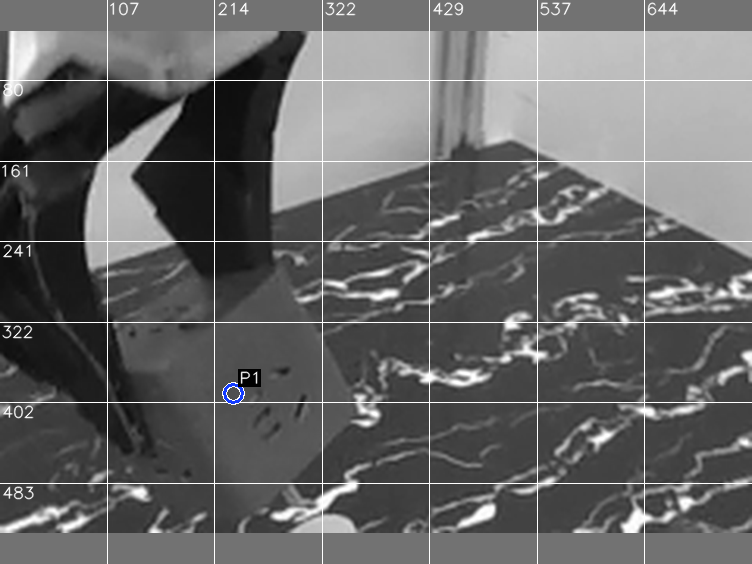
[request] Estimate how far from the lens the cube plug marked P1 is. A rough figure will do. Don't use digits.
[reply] Three hundred eighty-three millimetres
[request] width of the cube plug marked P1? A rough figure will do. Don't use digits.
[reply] Sixty-five millimetres
